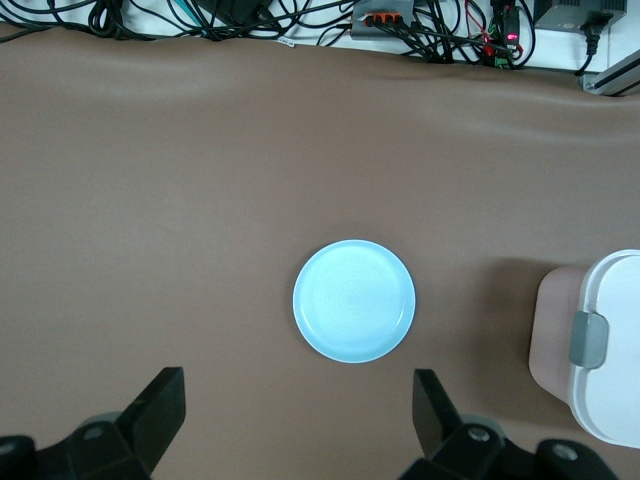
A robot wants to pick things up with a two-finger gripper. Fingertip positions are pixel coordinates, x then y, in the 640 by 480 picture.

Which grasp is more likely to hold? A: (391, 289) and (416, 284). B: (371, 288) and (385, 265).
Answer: A

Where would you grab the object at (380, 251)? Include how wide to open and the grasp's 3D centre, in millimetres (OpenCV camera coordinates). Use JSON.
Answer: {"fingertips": [[376, 268], [392, 246]], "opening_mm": 42, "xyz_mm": [95, 20, 606]}

